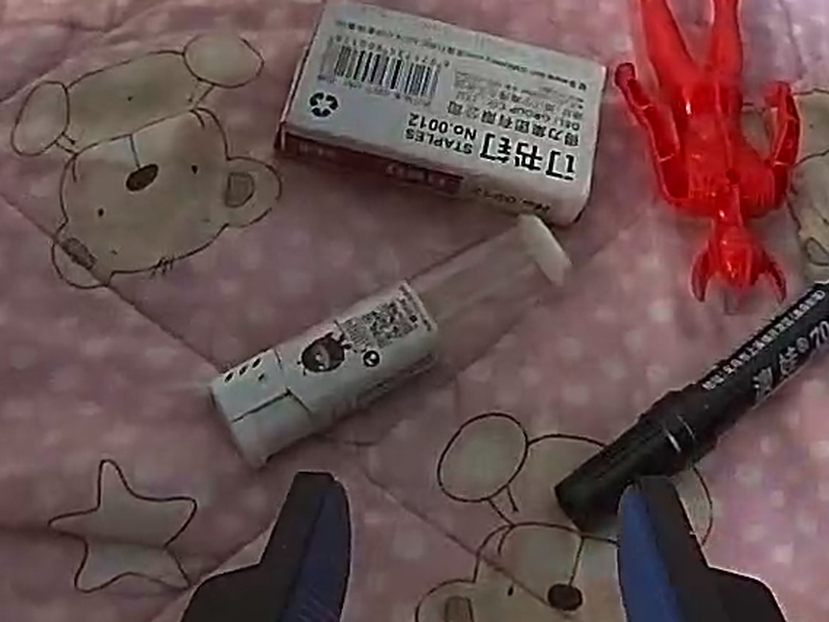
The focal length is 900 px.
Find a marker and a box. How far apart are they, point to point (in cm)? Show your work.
Marker: pixel (686, 421), depth ≈ 18.3 cm
Box: pixel (410, 97), depth ≈ 19.4 cm
Offset across the image ≈ 9.1 cm
Depth offset = 19.4 - 18.3 = 1.1 cm
Distance = √(offset across the image² + depth offset²) = √(9.1² + 1.1²) = 9.2 cm
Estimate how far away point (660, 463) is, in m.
0.180
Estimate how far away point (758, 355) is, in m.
0.191
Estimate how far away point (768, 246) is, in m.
0.214
